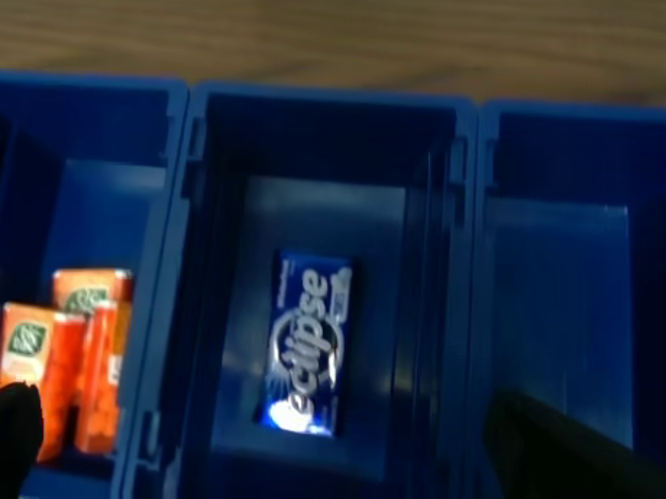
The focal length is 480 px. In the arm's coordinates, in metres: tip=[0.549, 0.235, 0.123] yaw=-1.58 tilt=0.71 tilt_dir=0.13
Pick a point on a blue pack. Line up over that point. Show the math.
Blue pack: pixel (306, 339)
Spot straight below the gripper: (298, 366)
Gap right in the image ≈ 0.003 m
Gap up in the image ≈ 0.011 m
Image right, in the arm's axes = (cos(yaw), sin(yaw)) = (cos(-1.58), sin(-1.58)) = (-0.009, -1.000)
Image up, in the arm's axes = (-sin(yaw), cos(yaw)) = (1.000, -0.009)
Move = gap right · image right + gap up · image up = 0.003 · (-0.009, -1.000) + 0.011 · (1.000, -0.009) = (0.011, -0.003) m
New position = tip + move = (0.549, 0.235) + (0.011, -0.003) = (0.560, 0.232) m
Length of the move = √(0.011² + (-0.003)²) = 0.011 m
Lined up before moving (within 0.02 m)? 0.011 < 0.02, so yes
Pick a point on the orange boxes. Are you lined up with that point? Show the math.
Orange boxes: pixel (67, 357)
Spot straight below the gripper: (298, 366)
Gap right in the image ≈ -0.100 m
Gap up in the image ≈ 0.000 m
Image right, in the arm's axes = (cos(yaw), sin(yaw)) = (cos(-1.58), sin(-1.58)) = (-0.009, -1.000)
Image up, in the arm's axes = (-sin(yaw), cos(yaw)) = (1.000, -0.009)
Move = gap right · image right + gap up · image up = -0.100 · (-0.009, -1.000) + 0.000 · (1.000, -0.009) = (0.001, 0.100) m
New position = tip + move = (0.549, 0.235) + (0.001, 0.100) = (0.550, 0.335) m
Length of the move = √(0.001² + 0.100²) = 0.100 m
Lined up (within 0.02 m)? 0.100 ≥ 0.02, so no
